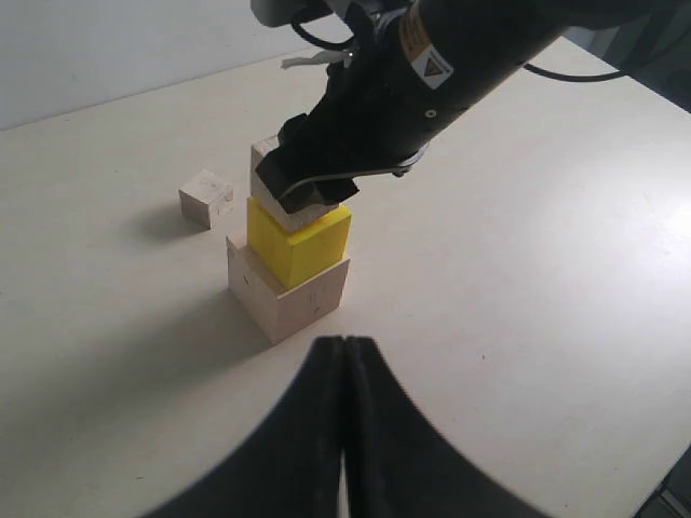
The point at (522, 405) has a depth from the camera of 48.1 cm.
The picture puts the tiny pale wood cube at (206, 196) at a depth of 54.9 cm.
From where the picture was taken, the point at (375, 268) is about 56.3 cm away.
The depth of the point at (588, 200) is 67.9 cm.
The Euclidean distance from the point at (68, 26) to the point at (651, 317) measures 70.6 cm.
Measured point to point, the point at (522, 405) and the tiny pale wood cube at (206, 196) are 36.4 cm apart.
The actual distance between the point at (375, 268) and the point at (343, 357) is close to 46.1 cm.
The range from the camera to the point at (56, 391) is 43.7 cm.
